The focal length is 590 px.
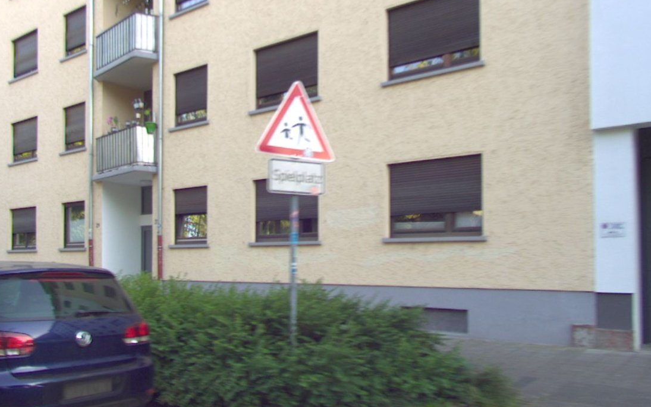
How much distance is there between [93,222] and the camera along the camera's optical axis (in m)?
15.8

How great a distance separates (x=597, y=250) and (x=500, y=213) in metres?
1.47

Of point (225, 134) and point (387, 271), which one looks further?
point (225, 134)

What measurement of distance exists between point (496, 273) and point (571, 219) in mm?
1335

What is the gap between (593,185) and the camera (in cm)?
873

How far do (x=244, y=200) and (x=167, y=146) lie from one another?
114 inches

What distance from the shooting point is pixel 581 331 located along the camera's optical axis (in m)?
8.65

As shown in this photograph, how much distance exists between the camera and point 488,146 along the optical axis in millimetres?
9645

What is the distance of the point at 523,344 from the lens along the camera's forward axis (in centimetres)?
900

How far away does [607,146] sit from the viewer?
868cm

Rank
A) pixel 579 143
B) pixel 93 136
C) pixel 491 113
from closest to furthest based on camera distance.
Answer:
pixel 579 143 → pixel 491 113 → pixel 93 136

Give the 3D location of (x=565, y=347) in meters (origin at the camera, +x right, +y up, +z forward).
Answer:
(3.42, -2.01, 8.65)

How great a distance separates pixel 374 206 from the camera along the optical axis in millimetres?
10747

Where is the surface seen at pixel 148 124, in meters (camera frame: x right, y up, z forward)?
(-5.06, 2.19, 16.83)

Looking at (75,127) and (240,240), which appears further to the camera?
(75,127)

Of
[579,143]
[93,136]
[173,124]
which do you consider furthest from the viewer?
[93,136]

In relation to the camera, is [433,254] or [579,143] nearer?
[579,143]

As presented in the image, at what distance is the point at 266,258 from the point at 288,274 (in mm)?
636

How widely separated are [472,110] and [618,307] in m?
3.60

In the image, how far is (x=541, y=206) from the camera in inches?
359

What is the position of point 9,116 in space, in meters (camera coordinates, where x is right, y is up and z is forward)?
(-10.35, 2.78, 18.92)

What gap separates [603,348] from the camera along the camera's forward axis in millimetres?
8409

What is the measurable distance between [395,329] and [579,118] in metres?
4.71
